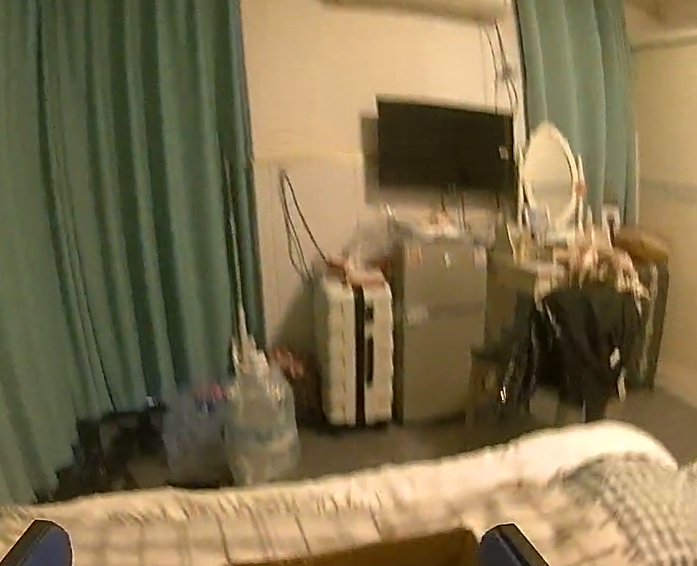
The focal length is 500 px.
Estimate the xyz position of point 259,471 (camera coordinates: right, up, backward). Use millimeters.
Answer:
(-321, -692, -1704)

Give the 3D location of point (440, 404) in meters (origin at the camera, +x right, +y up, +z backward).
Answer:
(0.421, -0.529, -2.152)

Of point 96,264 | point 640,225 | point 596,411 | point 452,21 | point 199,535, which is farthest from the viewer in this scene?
point 640,225

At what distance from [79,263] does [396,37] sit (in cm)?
186.4

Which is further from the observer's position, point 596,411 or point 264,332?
point 264,332

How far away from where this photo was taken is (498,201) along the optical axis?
8.127 feet

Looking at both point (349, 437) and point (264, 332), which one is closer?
point (349, 437)

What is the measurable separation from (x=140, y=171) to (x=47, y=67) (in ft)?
2.295

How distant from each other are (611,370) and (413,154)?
1362 millimetres

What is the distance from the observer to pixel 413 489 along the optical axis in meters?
0.715

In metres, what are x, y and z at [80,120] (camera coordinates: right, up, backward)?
(-1.176, 0.813, -1.959)

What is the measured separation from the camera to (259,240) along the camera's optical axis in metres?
2.258

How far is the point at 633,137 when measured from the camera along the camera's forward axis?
8.463 feet

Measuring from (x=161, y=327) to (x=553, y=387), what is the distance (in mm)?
1715

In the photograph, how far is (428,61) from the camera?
7.560ft

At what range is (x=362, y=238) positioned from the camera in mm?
2300

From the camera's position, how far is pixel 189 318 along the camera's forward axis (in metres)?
2.218

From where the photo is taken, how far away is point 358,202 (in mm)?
2315

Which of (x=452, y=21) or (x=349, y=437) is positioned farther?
(x=452, y=21)

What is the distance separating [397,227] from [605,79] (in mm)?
1735

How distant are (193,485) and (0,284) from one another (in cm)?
102.6

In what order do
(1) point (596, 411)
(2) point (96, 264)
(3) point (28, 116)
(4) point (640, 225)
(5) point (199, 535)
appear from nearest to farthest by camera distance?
(5) point (199, 535)
(1) point (596, 411)
(3) point (28, 116)
(2) point (96, 264)
(4) point (640, 225)

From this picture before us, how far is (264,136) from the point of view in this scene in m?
2.194
